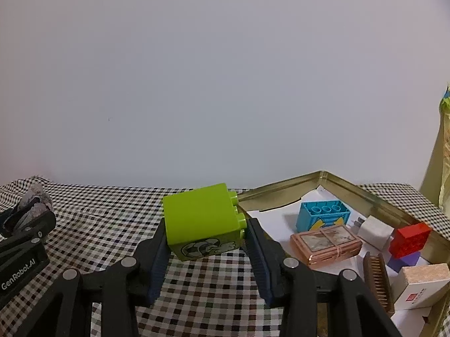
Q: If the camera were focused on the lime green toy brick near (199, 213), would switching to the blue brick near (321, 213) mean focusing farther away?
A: Yes.
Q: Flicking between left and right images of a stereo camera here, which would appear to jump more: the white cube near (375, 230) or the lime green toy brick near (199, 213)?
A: The lime green toy brick.
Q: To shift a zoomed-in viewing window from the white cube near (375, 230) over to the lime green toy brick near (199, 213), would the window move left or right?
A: Left.
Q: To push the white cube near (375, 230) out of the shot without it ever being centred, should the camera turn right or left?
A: Left.
